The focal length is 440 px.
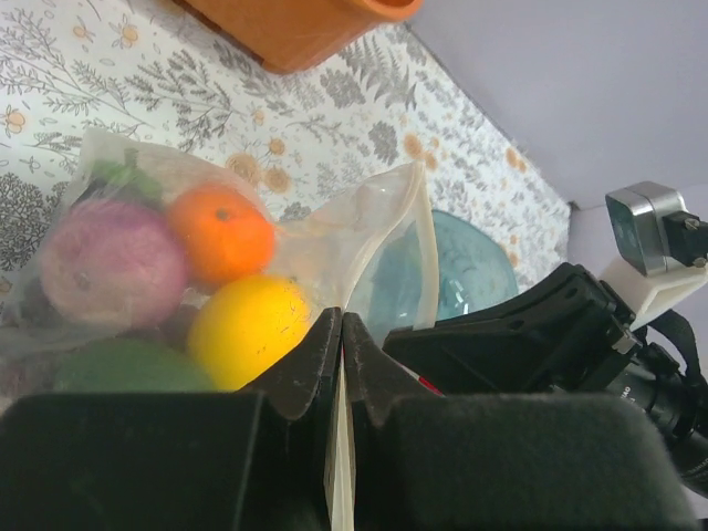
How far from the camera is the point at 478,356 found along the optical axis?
0.253 metres

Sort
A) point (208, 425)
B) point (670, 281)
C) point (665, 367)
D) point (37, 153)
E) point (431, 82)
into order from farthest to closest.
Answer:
point (431, 82) → point (37, 153) → point (665, 367) → point (670, 281) → point (208, 425)

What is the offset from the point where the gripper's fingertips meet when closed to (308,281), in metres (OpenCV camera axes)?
(-0.023, -0.010, 0.132)

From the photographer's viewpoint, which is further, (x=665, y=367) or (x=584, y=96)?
(x=584, y=96)

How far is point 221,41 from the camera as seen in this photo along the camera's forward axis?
1.486ft

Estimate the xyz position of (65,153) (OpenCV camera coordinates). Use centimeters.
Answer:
(-22.8, -9.5, 34.9)

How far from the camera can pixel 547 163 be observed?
0.897 meters

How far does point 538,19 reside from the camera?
24.63 inches

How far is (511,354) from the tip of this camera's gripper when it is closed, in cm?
13.9

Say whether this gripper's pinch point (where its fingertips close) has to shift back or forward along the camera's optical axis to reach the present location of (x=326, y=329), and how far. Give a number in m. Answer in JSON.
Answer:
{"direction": "back", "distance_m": 0.027}

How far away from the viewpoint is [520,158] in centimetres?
84.9

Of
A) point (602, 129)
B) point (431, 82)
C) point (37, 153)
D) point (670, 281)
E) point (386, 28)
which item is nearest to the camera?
point (670, 281)

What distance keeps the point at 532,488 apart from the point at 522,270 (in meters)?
0.833

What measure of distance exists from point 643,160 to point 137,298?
0.934 m

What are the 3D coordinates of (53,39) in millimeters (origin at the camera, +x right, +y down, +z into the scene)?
(-240, -190, 353)

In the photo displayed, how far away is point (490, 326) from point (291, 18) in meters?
0.335

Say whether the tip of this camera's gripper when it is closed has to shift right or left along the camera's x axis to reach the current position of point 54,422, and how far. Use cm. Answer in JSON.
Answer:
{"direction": "left", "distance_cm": 2.1}

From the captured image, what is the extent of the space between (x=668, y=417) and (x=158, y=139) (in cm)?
43.3

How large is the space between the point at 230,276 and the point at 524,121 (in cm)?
72.9

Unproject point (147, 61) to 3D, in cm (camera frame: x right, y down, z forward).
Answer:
(-18.4, -19.4, 40.1)

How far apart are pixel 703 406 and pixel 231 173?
401mm

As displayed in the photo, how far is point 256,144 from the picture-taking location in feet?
1.526

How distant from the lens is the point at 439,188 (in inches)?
26.27

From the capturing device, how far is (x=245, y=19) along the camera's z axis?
0.415 metres

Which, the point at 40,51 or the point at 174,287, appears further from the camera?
the point at 40,51

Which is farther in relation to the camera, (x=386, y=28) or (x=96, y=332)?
(x=386, y=28)

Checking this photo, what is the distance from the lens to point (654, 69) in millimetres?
654
